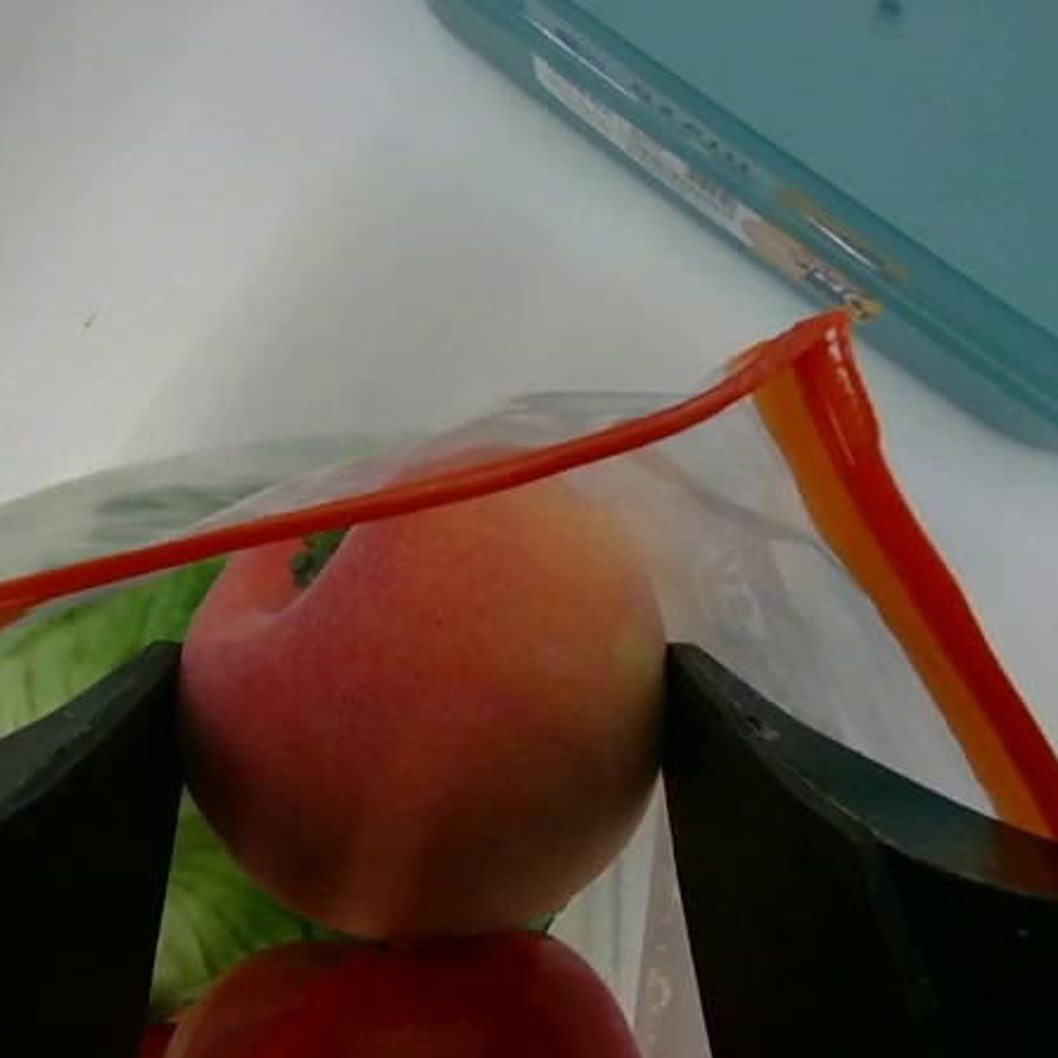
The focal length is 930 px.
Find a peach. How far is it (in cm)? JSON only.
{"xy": [418, 715], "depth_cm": 11.3}
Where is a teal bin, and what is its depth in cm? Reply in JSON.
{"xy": [961, 150], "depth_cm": 29.4}
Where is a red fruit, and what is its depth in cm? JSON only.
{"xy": [496, 1016], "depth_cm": 11.5}
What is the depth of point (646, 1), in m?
0.315
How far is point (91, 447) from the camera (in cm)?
30.7
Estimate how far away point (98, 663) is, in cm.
19.0
